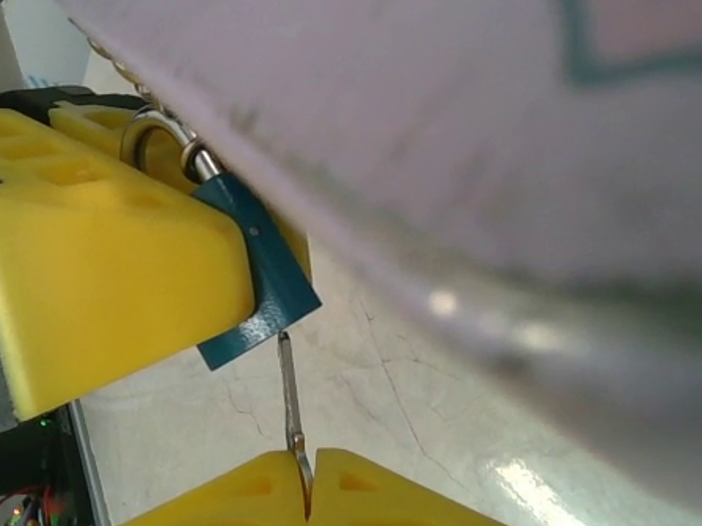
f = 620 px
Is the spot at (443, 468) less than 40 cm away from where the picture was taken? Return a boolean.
True
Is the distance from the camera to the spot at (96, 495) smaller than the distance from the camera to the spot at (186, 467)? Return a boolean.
False
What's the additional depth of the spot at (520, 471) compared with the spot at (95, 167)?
5.7 cm.
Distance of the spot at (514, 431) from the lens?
15.0 cm.
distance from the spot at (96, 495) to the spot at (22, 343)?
35.3 cm.
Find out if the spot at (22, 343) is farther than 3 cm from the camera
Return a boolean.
True
